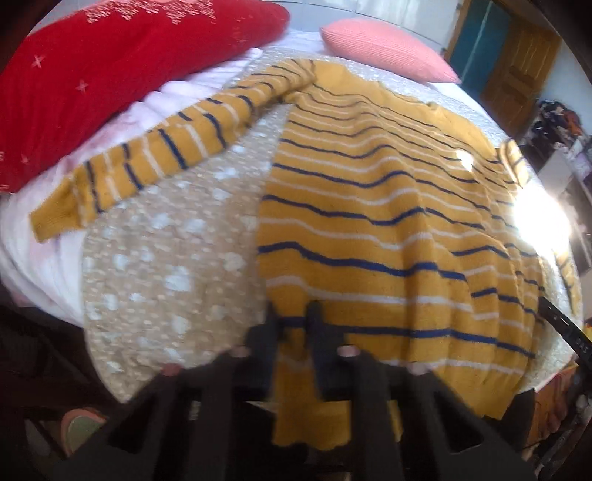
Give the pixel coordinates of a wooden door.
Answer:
(518, 74)

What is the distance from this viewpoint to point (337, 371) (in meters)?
0.071

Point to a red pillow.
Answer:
(110, 74)

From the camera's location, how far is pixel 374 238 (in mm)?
145

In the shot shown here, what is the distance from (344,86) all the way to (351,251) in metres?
0.323

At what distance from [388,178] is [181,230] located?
160mm

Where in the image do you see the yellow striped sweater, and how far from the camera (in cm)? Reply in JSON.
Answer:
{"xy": [370, 207], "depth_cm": 16.1}

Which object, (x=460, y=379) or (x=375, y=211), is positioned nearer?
(x=460, y=379)

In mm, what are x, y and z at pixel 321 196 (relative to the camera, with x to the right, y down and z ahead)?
(20, -38, 163)

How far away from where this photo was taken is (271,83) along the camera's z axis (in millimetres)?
224

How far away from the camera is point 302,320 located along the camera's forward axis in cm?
11.2

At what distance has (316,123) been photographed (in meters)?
0.226

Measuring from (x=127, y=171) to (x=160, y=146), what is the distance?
3.5cm

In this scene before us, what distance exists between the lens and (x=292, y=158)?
184mm

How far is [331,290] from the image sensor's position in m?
0.124

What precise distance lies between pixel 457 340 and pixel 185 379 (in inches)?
6.07

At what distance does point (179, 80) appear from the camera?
298 mm

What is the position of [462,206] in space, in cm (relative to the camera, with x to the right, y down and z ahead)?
(17.5, -4.3, 18.6)

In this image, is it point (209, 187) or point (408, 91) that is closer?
point (209, 187)

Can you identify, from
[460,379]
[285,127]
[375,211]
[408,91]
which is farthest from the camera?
[408,91]
